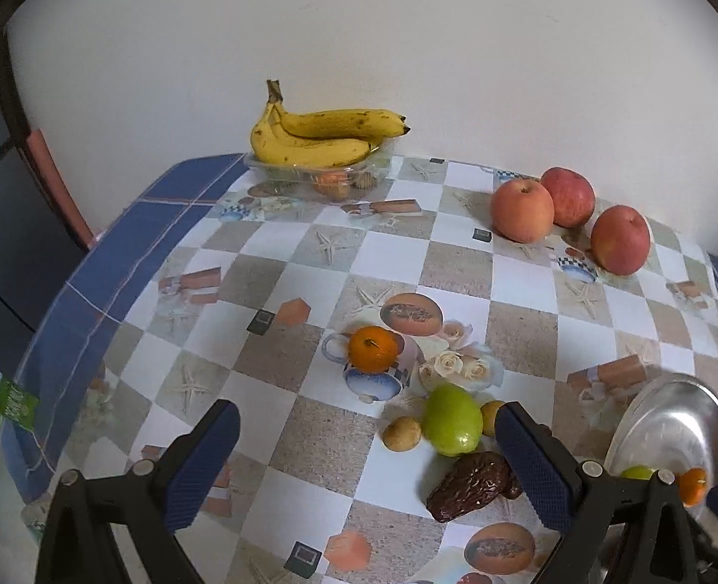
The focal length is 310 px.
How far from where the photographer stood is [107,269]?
37.3 cm

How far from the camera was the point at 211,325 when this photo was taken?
28.0 cm

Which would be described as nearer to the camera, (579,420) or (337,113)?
(579,420)

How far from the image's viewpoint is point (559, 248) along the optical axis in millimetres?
301

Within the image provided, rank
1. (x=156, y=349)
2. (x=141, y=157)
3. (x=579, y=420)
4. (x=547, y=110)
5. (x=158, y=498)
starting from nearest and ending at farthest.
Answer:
(x=158, y=498) → (x=579, y=420) → (x=156, y=349) → (x=547, y=110) → (x=141, y=157)

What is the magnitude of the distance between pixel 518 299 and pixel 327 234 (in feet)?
0.689

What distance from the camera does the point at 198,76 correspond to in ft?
1.368

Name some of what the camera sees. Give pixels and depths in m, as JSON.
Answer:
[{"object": "bananas", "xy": [319, 140], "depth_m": 0.376}, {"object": "checked tablecloth", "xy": [460, 265], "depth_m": 0.288}]

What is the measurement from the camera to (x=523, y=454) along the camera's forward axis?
0.253 feet

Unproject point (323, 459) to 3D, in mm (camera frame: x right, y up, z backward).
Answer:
(-26, -120, -197)

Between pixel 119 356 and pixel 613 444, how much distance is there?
474 mm

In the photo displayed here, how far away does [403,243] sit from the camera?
317mm

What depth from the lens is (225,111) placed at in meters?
0.471

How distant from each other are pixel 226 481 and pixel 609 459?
28.4 centimetres

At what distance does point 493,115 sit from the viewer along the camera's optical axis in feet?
1.150

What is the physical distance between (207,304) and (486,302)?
27.7 cm

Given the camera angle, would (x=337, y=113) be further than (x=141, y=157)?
No

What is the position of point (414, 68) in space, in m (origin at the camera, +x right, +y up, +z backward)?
(0.074, 0.309, -0.338)
